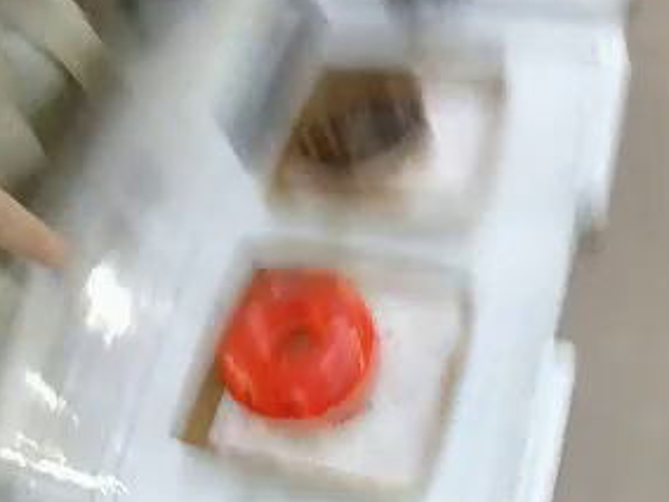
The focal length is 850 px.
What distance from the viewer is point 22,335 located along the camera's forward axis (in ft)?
1.173

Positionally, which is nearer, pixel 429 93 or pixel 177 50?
pixel 177 50

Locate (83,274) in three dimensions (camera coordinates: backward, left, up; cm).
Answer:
(-36.0, 10.9, -0.8)

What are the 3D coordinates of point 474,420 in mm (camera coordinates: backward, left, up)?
(-454, -76, -92)

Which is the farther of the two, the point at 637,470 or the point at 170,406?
the point at 170,406

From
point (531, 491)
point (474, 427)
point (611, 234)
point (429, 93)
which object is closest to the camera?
point (531, 491)

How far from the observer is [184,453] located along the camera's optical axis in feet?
1.590

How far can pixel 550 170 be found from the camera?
1.713 feet

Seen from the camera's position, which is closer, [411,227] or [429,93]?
[411,227]

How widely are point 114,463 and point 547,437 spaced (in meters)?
0.223

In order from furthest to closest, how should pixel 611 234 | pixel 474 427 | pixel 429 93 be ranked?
pixel 429 93 > pixel 611 234 > pixel 474 427

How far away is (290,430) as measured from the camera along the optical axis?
0.476 m

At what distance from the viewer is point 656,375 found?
44.8 cm

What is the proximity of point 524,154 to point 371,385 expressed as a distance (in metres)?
0.184

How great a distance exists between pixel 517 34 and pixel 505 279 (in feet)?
0.634

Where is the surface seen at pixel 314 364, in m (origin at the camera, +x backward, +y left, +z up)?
(-0.456, 0.011, -0.060)

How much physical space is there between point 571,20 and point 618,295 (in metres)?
0.210

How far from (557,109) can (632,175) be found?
0.221 ft

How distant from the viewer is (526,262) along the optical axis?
0.495 metres

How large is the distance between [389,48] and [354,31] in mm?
34

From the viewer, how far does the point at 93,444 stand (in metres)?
0.322

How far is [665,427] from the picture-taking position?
17.01 inches

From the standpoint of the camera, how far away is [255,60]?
362mm
